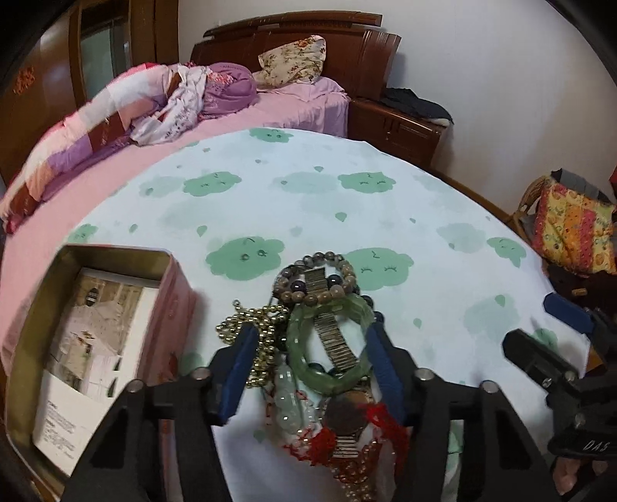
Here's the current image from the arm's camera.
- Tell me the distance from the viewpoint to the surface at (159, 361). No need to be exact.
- Around 4 in
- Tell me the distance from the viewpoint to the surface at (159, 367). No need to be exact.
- Around 4 in
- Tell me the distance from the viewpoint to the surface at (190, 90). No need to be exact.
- Around 28 in
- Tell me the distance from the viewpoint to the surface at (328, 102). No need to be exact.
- Around 40 in
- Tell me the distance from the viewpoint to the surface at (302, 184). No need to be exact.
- Around 10 in
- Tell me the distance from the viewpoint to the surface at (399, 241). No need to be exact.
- Around 8 in
